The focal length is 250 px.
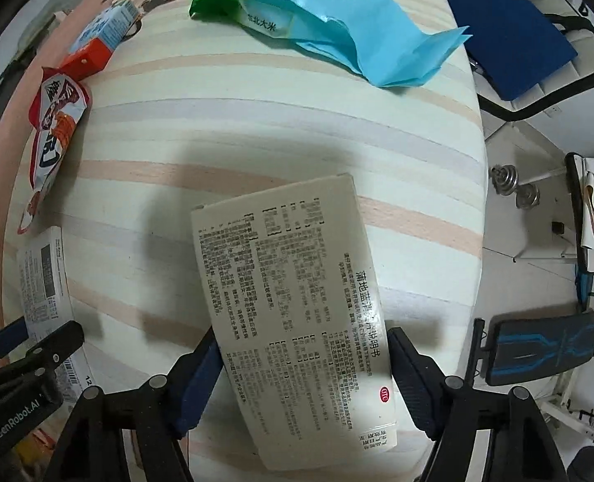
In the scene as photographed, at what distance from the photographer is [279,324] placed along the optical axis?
89mm

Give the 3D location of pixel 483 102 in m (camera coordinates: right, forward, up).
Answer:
(0.481, 0.461, 0.381)

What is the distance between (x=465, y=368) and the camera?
79.4 centimetres

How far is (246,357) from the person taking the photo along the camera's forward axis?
0.089m

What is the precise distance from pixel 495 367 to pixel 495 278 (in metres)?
0.385

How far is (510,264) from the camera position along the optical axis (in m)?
0.845

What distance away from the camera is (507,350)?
71.1cm

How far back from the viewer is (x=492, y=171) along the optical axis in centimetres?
83.7

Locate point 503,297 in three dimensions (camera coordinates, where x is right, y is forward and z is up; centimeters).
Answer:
(91.4, 82.9, -22.7)

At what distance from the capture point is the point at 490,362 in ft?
2.433

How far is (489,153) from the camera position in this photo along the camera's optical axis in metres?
0.848

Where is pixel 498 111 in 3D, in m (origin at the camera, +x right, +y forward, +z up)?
(0.535, 0.459, 0.369)

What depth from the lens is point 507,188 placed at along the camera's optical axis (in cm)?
79.3
